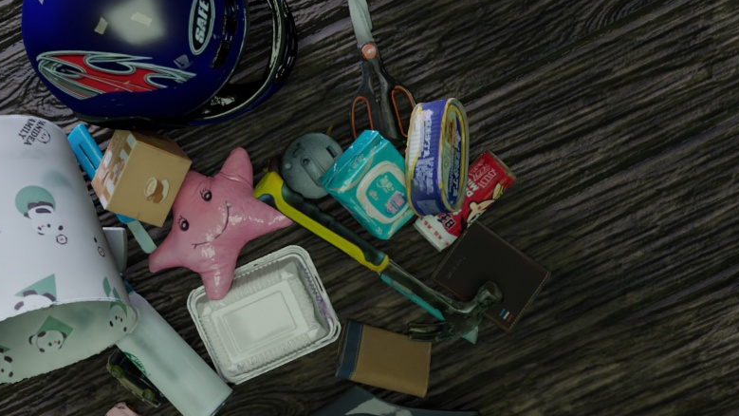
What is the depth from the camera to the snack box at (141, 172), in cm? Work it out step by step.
Edge pixels: (158, 136), (121, 214)
Real span across the line of sight ≈ 10.7 cm
Apparent span = sqrt((158 - 121)^2 + (214 - 136)^2) = 86 px
Focal length ≈ 870 px
Distance from the camera = focal length * real span / apparent span = 870 * 10.7 / 86 = 108.2 cm
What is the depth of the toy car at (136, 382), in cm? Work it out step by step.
Edge pixels: (109, 355), (160, 405)
Real span across the line of sight ≈ 9.2 cm
Apparent span = sqrt((160 - 109)^2 + (405 - 355)^2) = 71 px
Distance from the camera = focal length * real span / apparent span = 870 * 9.2 / 71 = 112.7 cm
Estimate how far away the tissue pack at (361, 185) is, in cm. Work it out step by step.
Edge pixels: (344, 151), (413, 217)
Real span across the line of sight ≈ 11.7 cm
Apparent span = sqrt((413 - 344)^2 + (217 - 151)^2) = 95 px
Distance from the camera = focal length * real span / apparent span = 870 * 11.7 / 95 = 107.1 cm
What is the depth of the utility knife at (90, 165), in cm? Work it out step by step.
Edge pixels: (73, 128), (146, 254)
Real span across the line of sight ≈ 18.9 cm
Apparent span = sqrt((146 - 73)^2 + (254 - 128)^2) = 146 px
Distance from the camera = focal length * real span / apparent span = 870 * 18.9 / 146 = 112.6 cm
